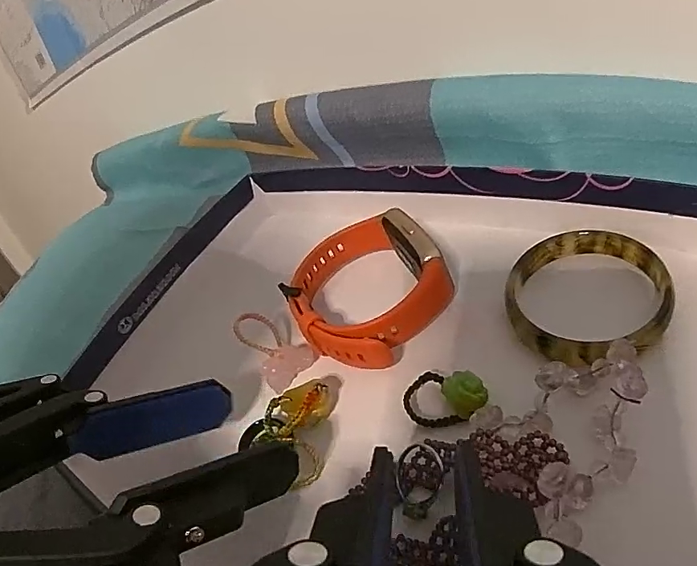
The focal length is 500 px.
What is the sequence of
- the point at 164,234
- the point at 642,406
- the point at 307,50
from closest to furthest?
the point at 642,406 < the point at 307,50 < the point at 164,234

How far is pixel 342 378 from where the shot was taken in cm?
17.7

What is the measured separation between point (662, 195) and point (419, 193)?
4.20 inches

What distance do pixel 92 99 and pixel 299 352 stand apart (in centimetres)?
47.2

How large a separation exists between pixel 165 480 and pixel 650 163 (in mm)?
239

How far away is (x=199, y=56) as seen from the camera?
356 mm

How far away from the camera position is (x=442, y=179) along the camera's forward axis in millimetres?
211

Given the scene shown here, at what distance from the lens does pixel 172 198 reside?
0.415 m

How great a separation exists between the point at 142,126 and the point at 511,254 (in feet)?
1.385

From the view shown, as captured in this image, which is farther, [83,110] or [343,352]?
[83,110]

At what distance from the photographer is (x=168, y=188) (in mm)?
442

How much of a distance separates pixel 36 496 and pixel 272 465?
6.57 inches

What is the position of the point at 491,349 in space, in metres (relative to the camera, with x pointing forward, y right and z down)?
(0.162, 0.049, 0.022)

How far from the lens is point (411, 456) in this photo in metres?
0.140

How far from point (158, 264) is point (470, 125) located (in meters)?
0.180

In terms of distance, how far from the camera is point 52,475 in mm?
204

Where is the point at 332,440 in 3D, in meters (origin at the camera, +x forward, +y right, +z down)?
(0.160, -0.006, 0.053)

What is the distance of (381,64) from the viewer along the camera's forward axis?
281mm

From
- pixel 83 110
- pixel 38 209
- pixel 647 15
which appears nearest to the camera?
pixel 647 15

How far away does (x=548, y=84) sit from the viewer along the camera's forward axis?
22.2 centimetres

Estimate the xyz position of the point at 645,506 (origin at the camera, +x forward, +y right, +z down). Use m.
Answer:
(0.104, 0.078, 0.059)

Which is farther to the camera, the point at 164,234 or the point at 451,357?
the point at 164,234

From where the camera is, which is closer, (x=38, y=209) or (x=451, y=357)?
(x=451, y=357)
